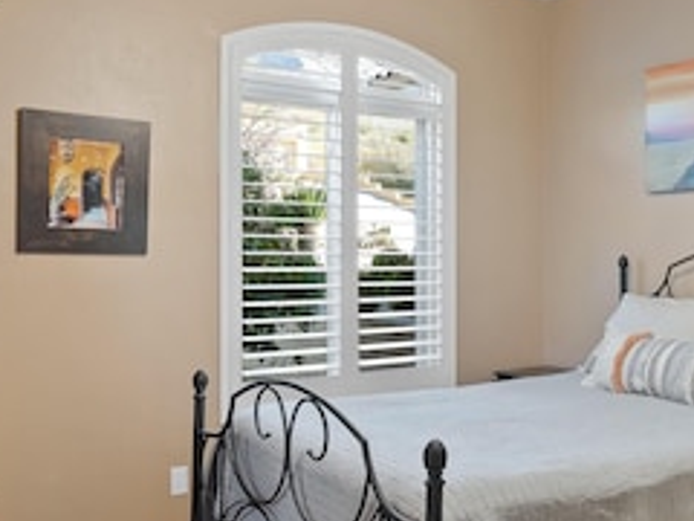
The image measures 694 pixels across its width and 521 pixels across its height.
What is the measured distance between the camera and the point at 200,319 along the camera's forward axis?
4267mm

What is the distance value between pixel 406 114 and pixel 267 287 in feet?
3.91

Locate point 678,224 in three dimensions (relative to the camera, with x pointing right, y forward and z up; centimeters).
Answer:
(166, 436, 18)

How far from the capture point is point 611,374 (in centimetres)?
373

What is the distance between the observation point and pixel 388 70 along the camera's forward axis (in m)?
4.78

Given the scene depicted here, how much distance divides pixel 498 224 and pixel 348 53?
126 cm

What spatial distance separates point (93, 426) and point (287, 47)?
6.27 ft

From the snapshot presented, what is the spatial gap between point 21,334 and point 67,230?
0.45 metres

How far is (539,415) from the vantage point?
322 centimetres

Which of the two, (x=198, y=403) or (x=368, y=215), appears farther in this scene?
(x=368, y=215)

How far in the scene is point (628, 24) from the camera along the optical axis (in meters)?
4.68

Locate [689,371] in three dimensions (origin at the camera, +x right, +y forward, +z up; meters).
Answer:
(1.32, 3.35, -0.43)

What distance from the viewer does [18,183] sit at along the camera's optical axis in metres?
3.89

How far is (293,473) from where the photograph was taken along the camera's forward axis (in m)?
2.85

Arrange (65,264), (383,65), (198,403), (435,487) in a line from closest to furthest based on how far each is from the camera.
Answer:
1. (435,487)
2. (198,403)
3. (65,264)
4. (383,65)

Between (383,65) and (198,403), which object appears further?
(383,65)

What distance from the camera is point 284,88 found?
4474 mm

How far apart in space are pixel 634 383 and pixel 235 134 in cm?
211

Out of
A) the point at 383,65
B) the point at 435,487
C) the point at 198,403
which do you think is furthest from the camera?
the point at 383,65

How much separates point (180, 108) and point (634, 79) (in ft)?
7.46

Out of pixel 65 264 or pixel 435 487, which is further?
pixel 65 264

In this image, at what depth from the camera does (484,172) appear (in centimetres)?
504

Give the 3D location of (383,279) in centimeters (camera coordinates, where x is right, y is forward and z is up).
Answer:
(21, 473, -10)
